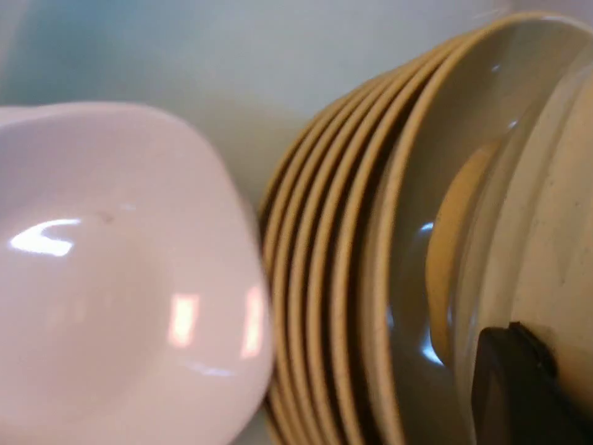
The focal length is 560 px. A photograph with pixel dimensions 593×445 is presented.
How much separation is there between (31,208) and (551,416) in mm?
163

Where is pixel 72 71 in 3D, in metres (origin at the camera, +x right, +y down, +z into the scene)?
(-0.109, -0.074, 0.282)

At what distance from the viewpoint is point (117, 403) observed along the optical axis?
0.623 ft

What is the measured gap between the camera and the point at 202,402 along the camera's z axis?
0.627ft

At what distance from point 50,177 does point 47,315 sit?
0.04 m

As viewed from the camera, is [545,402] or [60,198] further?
[60,198]

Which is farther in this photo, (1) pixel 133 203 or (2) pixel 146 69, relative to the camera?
(2) pixel 146 69

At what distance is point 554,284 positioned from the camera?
0.10 meters

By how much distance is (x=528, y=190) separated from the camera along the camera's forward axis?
0.12 meters

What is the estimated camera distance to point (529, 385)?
9.1cm

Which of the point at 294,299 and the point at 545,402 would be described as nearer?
the point at 545,402

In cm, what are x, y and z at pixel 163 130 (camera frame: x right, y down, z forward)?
(-4.3, -3.0, 18.6)

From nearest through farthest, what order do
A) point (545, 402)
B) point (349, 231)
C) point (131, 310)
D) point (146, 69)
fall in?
point (545, 402), point (349, 231), point (131, 310), point (146, 69)

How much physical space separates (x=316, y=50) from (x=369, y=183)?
0.22m

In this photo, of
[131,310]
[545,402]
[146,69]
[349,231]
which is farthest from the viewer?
[146,69]

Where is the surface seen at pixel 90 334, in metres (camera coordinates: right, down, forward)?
(-0.069, 0.038, 0.191)

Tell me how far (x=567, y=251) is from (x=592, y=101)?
3.0 centimetres

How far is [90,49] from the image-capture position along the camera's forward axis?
0.29 meters

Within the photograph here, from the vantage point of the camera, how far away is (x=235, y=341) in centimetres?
19.1

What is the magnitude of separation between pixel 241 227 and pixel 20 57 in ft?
0.52

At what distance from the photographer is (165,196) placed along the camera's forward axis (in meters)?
0.20

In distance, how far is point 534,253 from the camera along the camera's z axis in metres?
0.11
